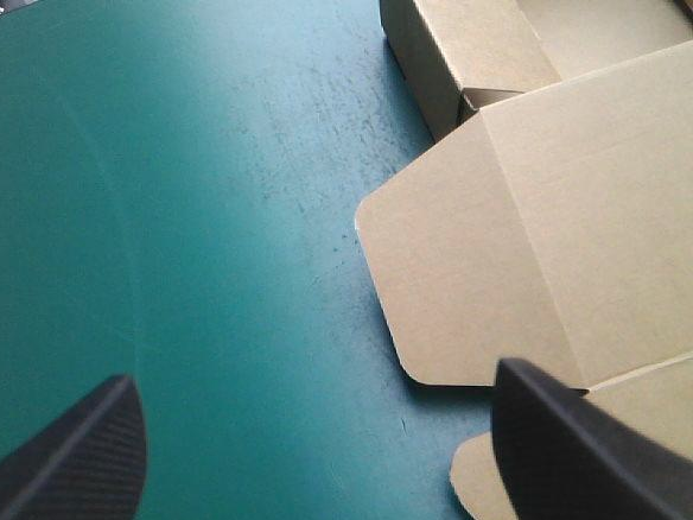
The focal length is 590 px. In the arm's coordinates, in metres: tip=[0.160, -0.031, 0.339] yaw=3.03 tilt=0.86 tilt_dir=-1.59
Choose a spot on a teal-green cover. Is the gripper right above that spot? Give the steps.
Teal-green cover: pixel (171, 260)
Spot straight below the gripper: (364, 519)
Offset right in the picture ≈ -0.143 m
Offset up in the picture ≈ 0.196 m
Picture right, in the arm's axes = (cos(yaw), sin(yaw)) = (cos(3.03), sin(3.03)) = (-0.994, 0.111)
Picture up, in the arm's axes = (-sin(yaw), cos(yaw)) = (-0.111, -0.994)
Move = offset right * picture right + offset up * picture up = -0.143 * (-0.994, 0.111) + 0.196 * (-0.111, -0.994) = (0.120, -0.211) m
New position = tip + move = (0.160, -0.031) + (0.120, -0.211) = (0.280, -0.242) m
Length of the move = sqrt(0.120^2 + (-0.211)^2) = 0.243 m
Lined up (within 0.02 m)? 0.243 >= 0.02, so no
